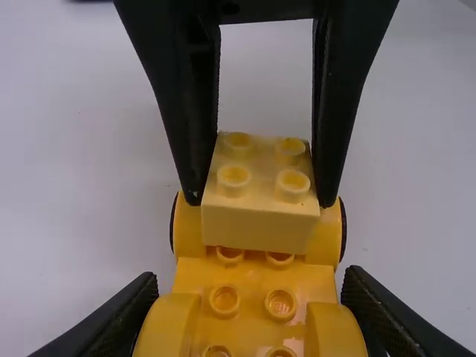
Input: You're looking through the wrist camera. How would you move to aim straight at the yellow block seen at 260,204?
Output: Roughly 0.4 cm right and 3.2 cm up.
